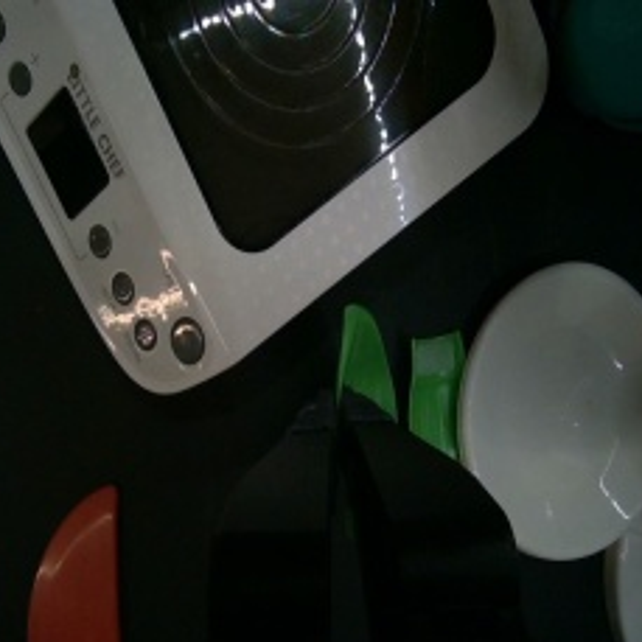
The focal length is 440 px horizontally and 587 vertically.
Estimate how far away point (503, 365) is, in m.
0.190
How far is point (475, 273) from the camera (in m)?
0.198
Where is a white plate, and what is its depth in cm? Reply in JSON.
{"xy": [567, 416], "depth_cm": 19.6}
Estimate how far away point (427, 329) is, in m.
0.197
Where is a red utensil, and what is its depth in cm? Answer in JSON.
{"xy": [74, 632], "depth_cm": 18.9}
